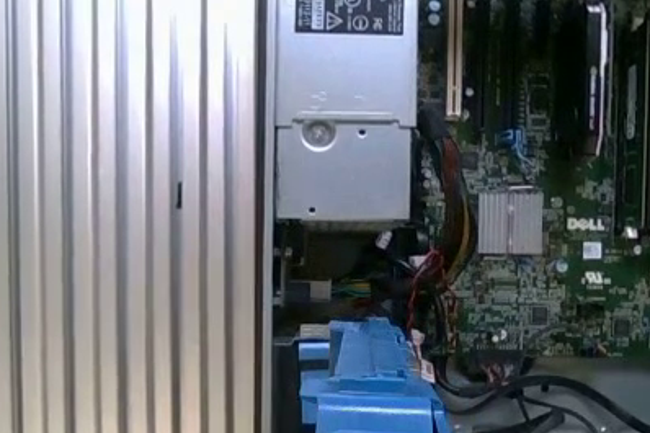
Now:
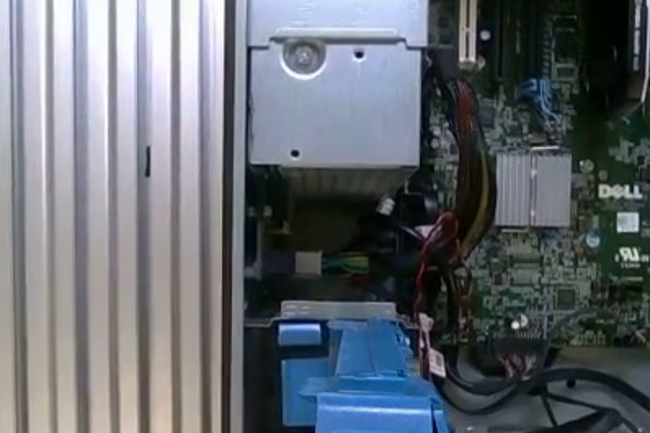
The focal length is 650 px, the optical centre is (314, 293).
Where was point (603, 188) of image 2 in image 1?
[571, 221]
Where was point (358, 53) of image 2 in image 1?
[361, 131]
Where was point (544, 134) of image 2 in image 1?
[520, 175]
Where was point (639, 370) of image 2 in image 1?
[602, 377]
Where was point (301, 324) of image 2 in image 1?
[316, 343]
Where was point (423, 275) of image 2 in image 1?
[415, 298]
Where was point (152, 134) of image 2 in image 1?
[183, 172]
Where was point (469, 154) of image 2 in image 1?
[453, 200]
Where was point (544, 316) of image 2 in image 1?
[521, 330]
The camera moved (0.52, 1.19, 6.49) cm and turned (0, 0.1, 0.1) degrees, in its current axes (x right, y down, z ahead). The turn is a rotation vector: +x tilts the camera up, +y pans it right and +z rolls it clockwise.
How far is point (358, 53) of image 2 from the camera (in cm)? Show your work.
In image 1: (361, 131)
Lens distortion: small
Corrected for the turn = (361, 131) rotated by (0, -0.1, -0.1) degrees = (360, 131)
Disparity in y = 131 - 53 = 78 px
Pixels from centre = 131 - 293 = -162 px
Depth = (focal length * move down - pixels from centre * move ahead) / disparity = (650 * 1.19 - (-162) * 6.49) / 78 = (773.5 - (-1051.38)) / 78 = 1824.88 / 78 = 23.4 cm
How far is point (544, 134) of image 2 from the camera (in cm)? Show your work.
In image 1: (520, 175)
Lens distortion: small
Corrected for the turn = (520, 175) rotated by (0, -0.1, -0.1) degrees = (519, 175)
Disparity in y = 175 - 134 = 41 px
Pixels from centre = 175 - 293 = -118 px
Depth = (focal length * move down - pixels from centre * move ahead) / disparity = (650 * 1.19 - (-118) * 6.49) / 41 = (773.5 - (-765.82)) / 41 = 1539.32 / 41 = 37.5 cm
